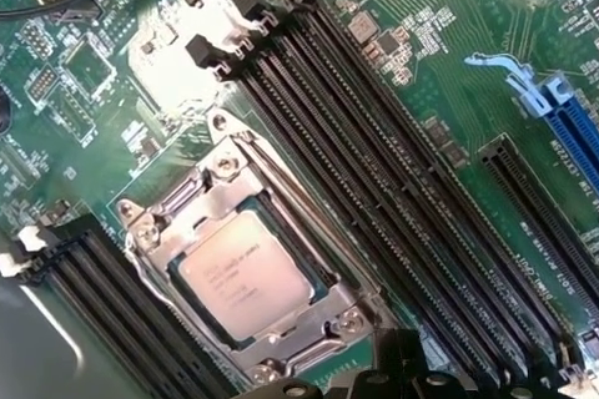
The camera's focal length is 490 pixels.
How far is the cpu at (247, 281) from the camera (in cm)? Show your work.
Actual size ≈ 3.8 cm
Endpoints: (212, 236), (277, 320)
Apparent size = √((277 - 212)² + (320 - 236)²) = 106 px
Distance = focal length × actual size / apparent size = 490 × 3.8 / 106 = 17.6 cm
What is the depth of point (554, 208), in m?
0.142
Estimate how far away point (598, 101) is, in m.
0.135
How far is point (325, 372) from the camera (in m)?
0.188
